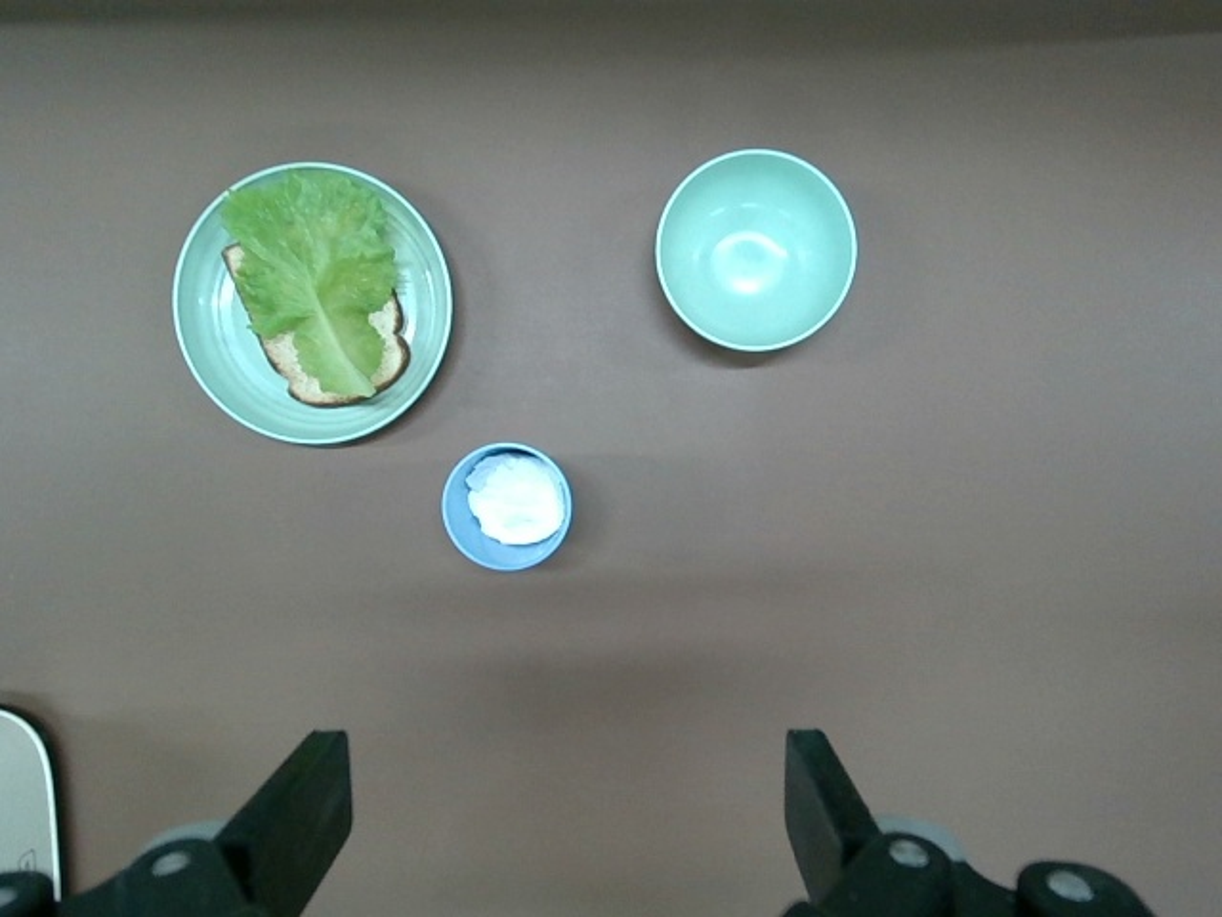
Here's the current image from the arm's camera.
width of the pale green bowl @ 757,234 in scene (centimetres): 13.6
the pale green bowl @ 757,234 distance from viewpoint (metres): 0.533
